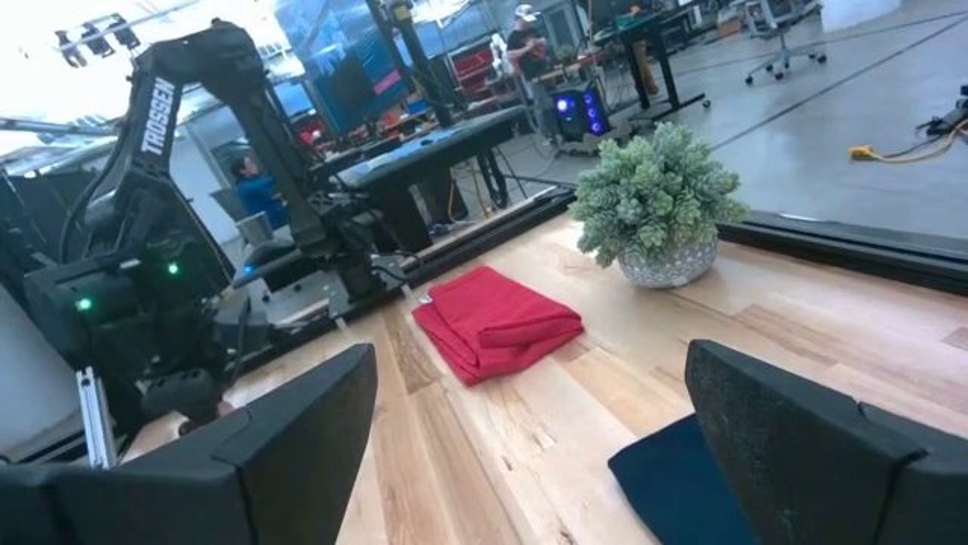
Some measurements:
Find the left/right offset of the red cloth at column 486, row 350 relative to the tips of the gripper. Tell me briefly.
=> Something like 0.010 metres to the left.
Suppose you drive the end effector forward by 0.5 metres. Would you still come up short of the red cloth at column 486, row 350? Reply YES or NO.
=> NO
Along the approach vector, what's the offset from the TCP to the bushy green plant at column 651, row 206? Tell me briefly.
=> The bushy green plant at column 651, row 206: 0.300 metres.
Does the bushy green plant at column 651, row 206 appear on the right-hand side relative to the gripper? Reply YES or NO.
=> YES
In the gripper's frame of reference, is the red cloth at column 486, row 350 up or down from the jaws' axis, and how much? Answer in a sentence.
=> In the tool frame, the vertical correction needed to align with the red cloth at column 486, row 350 is 0.171 metres down.
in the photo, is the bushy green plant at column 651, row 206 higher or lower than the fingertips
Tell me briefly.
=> In the photo, the bushy green plant at column 651, row 206 appears higher than the fingertips.
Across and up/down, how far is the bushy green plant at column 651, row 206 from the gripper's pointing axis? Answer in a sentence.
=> Move the gripper 0.124 metres to the right and 0.033 metres down.
